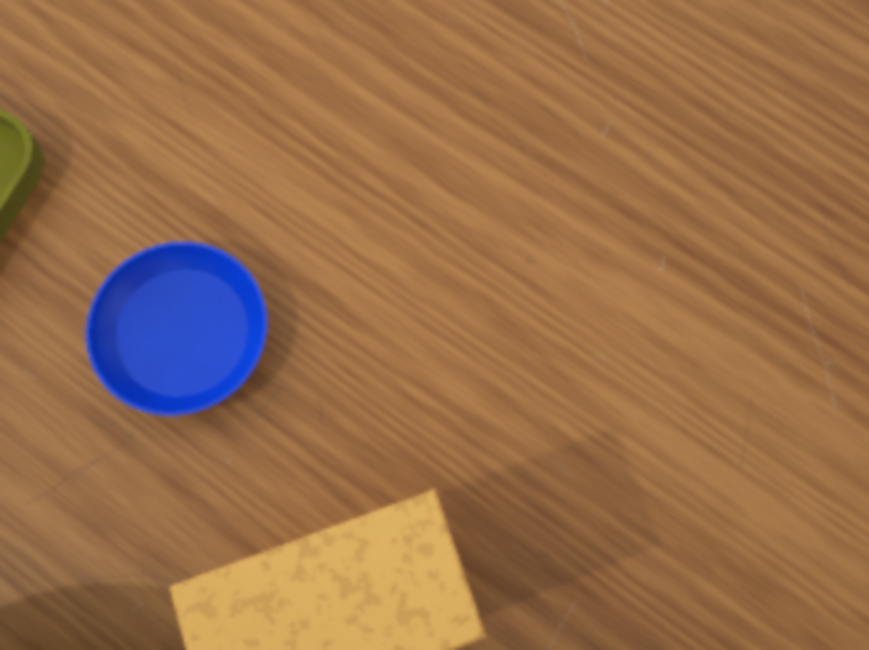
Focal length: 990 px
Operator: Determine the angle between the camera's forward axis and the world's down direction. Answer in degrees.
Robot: 14
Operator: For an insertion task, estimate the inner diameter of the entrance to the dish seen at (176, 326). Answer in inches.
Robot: 2.1
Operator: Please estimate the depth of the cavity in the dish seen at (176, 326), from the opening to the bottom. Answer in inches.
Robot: 0.3
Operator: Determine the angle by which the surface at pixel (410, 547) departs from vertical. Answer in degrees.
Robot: 90
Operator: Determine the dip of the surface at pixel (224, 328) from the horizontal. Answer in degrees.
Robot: 0
